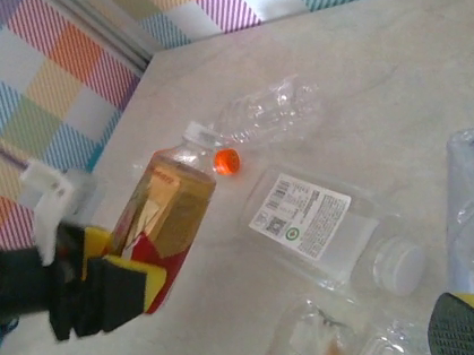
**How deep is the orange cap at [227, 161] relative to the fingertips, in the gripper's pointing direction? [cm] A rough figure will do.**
40 cm

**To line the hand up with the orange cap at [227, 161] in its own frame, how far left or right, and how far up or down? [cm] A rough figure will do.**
right: 3 cm, down: 17 cm

